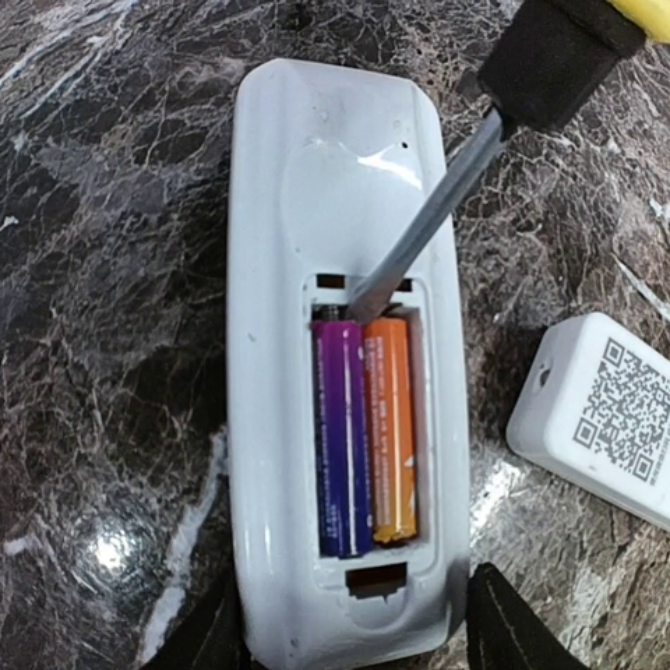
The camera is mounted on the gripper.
Compared with the jaws, is the screwdriver at (x=557, y=49) on the left or the right?
=> Right
how to center the jaws on the purple battery at (x=342, y=447)? left or right, up or down, how much
Round it.
=> 0 cm to the left, 4 cm up
in gripper-cam coordinates, is the screwdriver at (x=557, y=49) an up move or a down move?
=> Up
please estimate depth for the purple battery at (x=342, y=447)
Round it.
=> Roughly 8 cm
